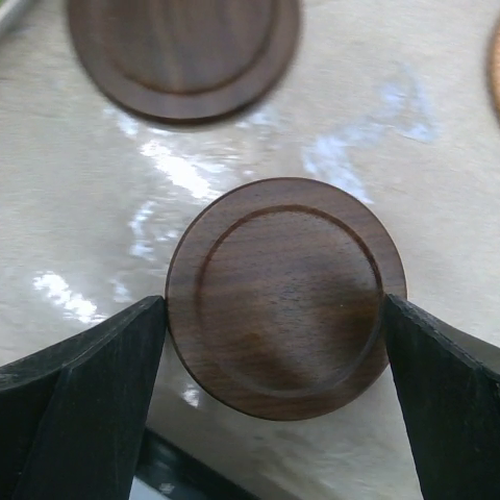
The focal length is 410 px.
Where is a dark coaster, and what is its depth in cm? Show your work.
Location: (282, 273)
Opposite edges: (252, 415), (314, 181)
Size in pixels = √((314 − 252)² + (415 − 181)²) = 242 px
Real size ≈ 8.6 cm
Depth = focal length × real size / size in pixels = 410 × 8.6 / 242 = 14.6 cm
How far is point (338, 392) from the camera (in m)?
0.147
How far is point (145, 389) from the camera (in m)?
0.126
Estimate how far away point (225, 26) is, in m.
0.155
